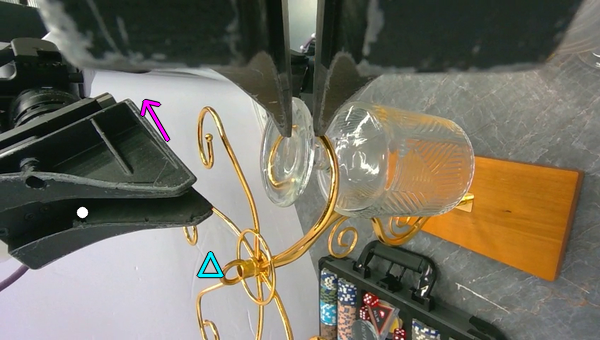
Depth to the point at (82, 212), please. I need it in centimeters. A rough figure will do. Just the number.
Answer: 18
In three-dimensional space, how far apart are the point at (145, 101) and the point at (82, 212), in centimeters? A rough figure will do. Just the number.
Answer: 64
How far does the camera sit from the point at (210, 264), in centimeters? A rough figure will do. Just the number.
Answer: 66
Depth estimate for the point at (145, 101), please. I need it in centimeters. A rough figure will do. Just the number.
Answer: 75
